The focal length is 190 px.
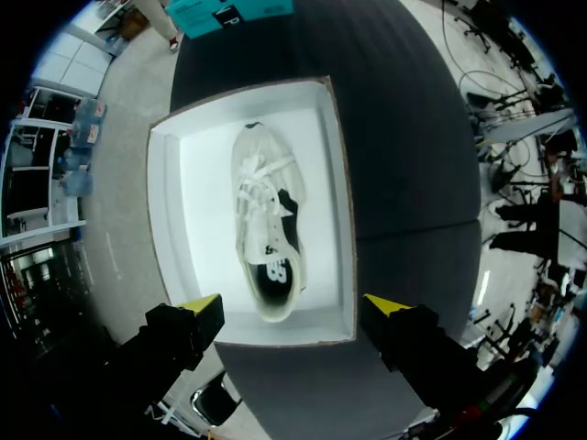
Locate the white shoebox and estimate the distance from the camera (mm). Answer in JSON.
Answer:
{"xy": [165, 267], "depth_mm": 259}

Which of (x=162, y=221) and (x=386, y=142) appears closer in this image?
(x=162, y=221)

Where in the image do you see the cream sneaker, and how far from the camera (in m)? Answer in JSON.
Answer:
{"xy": [266, 230], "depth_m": 0.237}

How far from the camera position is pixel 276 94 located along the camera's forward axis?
0.775 ft

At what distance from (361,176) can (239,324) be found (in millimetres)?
342

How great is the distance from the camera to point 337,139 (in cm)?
21.6

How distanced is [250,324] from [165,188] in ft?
0.938

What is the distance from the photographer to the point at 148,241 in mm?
417

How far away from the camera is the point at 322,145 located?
30.7 centimetres

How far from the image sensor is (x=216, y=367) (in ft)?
1.636

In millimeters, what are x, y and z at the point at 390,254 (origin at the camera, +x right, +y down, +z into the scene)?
(177, 54, 326)

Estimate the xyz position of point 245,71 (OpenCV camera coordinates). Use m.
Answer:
(-0.101, -0.317, 0.294)

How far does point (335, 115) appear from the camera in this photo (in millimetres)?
204

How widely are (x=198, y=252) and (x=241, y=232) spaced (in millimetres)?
163

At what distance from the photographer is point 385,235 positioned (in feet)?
1.058

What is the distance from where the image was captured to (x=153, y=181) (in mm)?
245

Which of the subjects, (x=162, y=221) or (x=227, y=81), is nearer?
(x=162, y=221)

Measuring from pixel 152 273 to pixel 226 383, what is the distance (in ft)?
1.620
